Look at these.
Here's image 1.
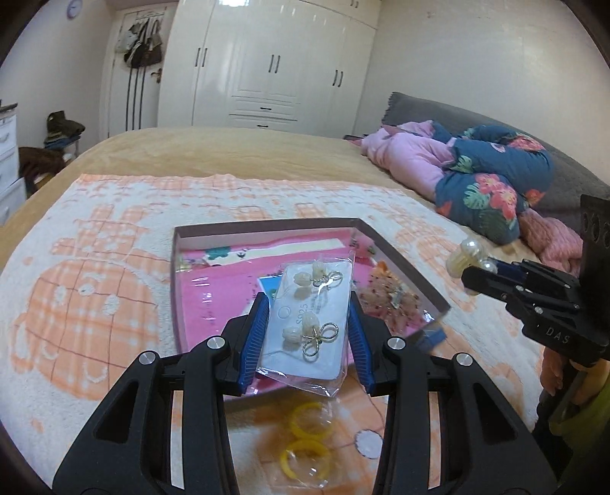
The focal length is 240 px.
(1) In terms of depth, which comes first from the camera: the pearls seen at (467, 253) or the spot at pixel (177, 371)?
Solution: The spot at pixel (177, 371) is closer.
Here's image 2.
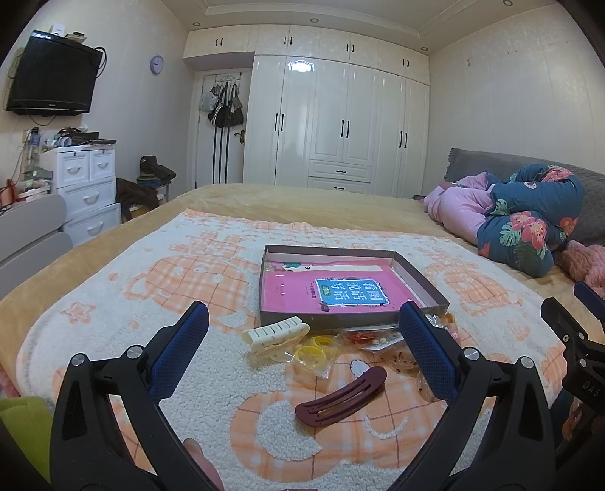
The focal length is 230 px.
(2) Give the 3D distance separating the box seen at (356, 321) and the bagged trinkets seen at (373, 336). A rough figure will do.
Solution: That's roughly 0.03 m.
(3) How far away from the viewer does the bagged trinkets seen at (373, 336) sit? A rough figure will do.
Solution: The bagged trinkets seen at (373, 336) sits about 0.27 m away.
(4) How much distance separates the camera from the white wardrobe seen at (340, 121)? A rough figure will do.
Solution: About 2.54 m from the camera.
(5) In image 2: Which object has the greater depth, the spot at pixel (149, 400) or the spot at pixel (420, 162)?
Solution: I think the spot at pixel (420, 162).
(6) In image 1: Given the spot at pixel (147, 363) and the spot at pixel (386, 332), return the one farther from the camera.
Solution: Looks like the spot at pixel (386, 332).
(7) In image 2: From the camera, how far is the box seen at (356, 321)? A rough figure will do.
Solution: Around 0.30 m.
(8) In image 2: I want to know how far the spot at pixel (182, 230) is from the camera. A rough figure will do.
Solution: Roughly 0.60 m from the viewpoint.
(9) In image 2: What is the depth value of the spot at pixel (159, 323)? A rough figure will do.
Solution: Around 0.26 m.
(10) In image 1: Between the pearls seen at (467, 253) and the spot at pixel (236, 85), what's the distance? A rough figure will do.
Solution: I'd say 2.63 m.
